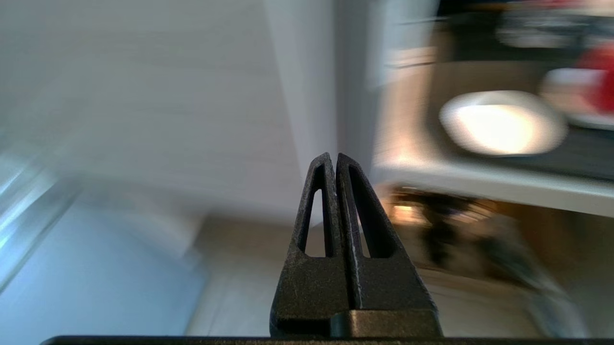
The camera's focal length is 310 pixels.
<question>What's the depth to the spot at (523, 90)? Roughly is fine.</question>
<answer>41 centimetres.</answer>
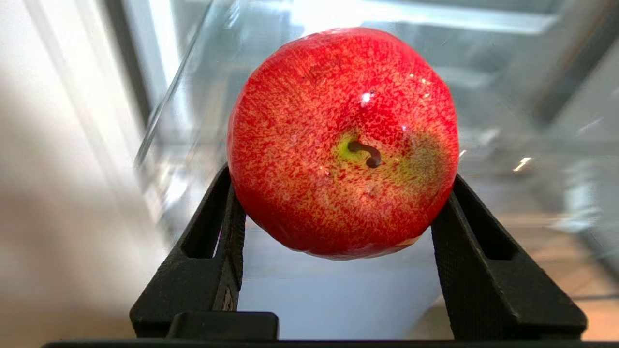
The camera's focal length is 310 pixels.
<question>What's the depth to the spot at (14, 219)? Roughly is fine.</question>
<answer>55 centimetres.</answer>
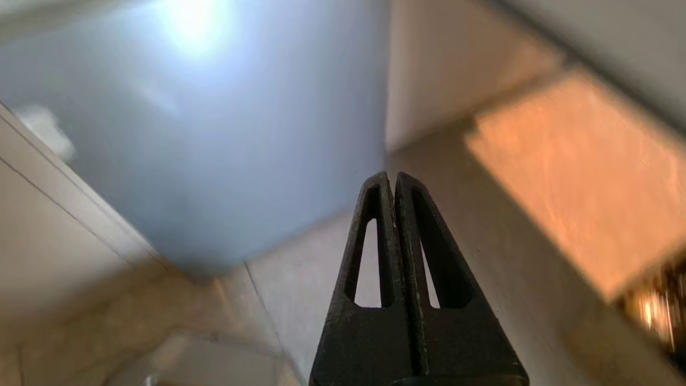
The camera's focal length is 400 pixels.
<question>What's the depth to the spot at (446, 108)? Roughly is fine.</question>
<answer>121 centimetres.</answer>
